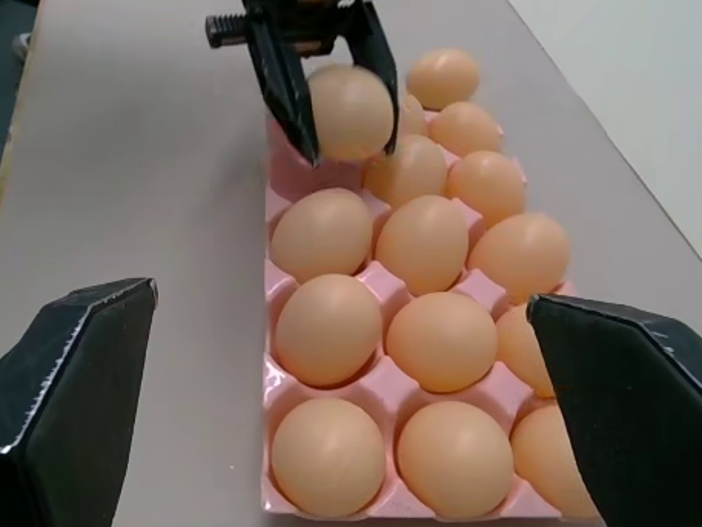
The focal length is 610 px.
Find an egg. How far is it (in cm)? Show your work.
Pixel: (453, 450)
Edges: (413, 416), (499, 502)
Size in the image = sqrt((499 - 413)^2 + (502 - 416)^2) = 122 px
Actual size: about 3.9 cm
Distance from the camera = focal length * actual size / size in the image = 610 * 3.9 / 122 = 19.5 cm
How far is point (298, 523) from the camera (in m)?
0.22
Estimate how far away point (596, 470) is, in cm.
8.4
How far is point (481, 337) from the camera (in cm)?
23.0
